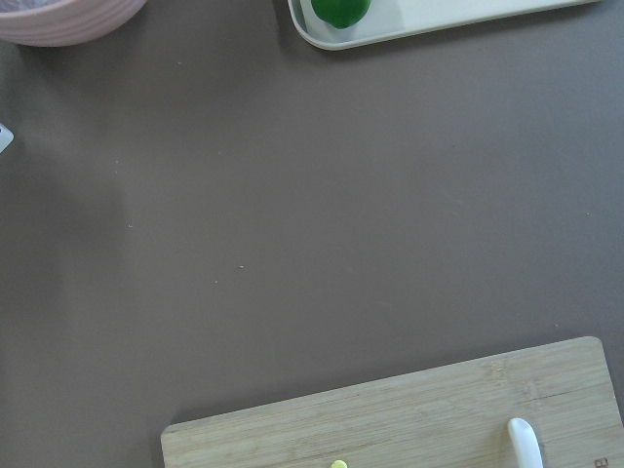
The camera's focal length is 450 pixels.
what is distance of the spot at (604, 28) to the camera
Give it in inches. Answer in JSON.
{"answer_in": 15.5}
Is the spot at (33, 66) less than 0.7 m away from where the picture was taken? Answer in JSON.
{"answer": true}
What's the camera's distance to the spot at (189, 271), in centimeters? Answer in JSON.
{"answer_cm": 34.7}
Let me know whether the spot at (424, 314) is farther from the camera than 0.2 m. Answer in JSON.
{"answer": true}
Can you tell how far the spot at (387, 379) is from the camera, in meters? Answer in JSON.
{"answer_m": 0.332}
